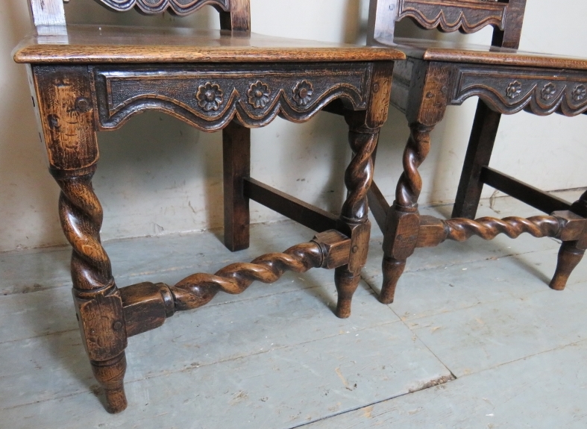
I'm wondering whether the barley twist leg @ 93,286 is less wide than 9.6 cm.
Yes.
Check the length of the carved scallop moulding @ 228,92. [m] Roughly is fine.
0.33
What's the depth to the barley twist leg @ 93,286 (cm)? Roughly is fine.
78
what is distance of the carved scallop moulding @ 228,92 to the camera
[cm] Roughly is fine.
77
